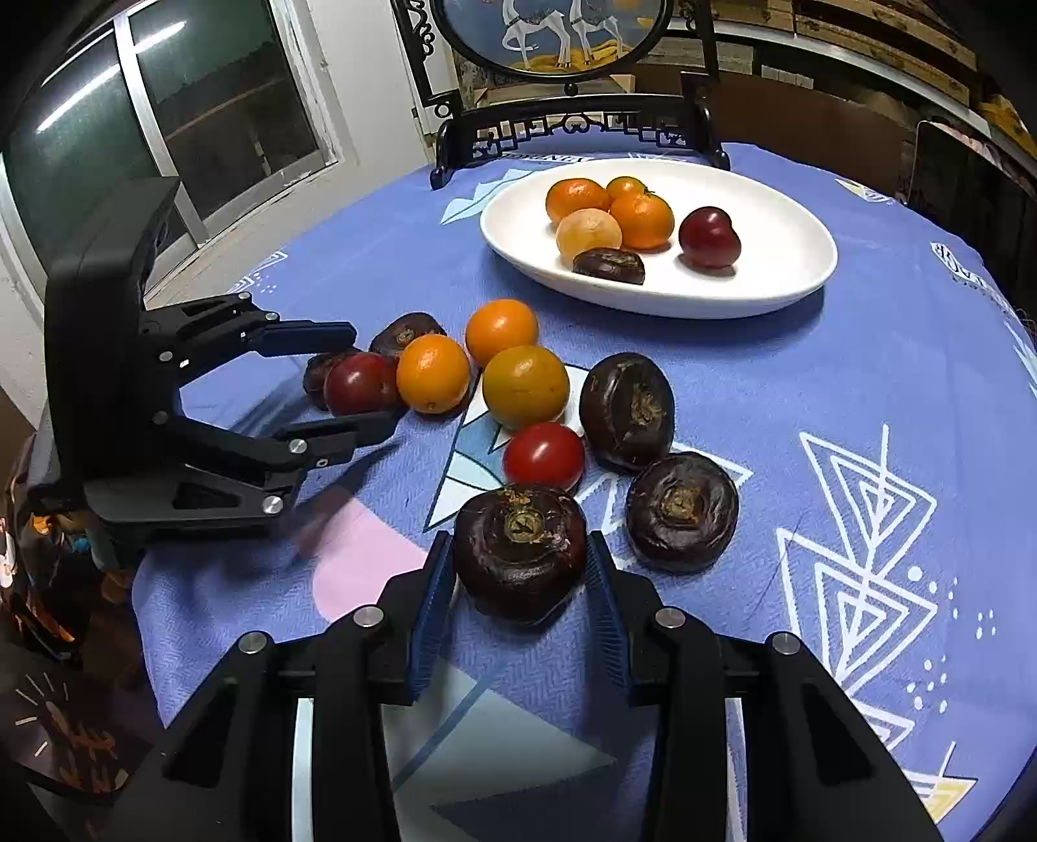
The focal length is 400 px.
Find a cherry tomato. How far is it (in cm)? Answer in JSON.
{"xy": [544, 456], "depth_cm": 13.8}
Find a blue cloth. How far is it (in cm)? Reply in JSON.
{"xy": [843, 363], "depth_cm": 16.5}
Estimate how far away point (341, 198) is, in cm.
109.9
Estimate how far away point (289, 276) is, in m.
0.352
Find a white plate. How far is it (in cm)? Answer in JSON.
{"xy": [803, 260], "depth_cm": 20.0}
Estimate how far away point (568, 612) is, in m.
0.125
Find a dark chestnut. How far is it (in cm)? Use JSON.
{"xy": [518, 550], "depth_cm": 11.0}
